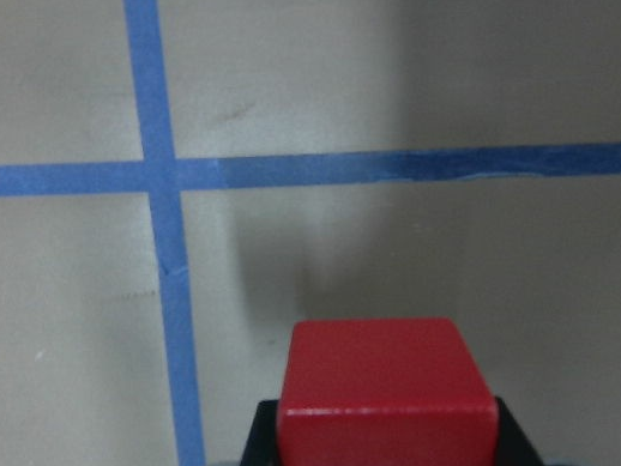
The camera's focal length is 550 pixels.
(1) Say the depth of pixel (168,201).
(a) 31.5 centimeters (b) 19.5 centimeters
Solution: b
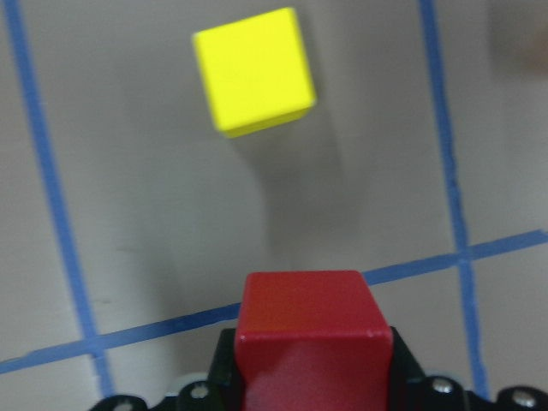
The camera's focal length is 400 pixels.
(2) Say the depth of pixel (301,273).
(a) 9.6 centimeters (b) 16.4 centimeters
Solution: b
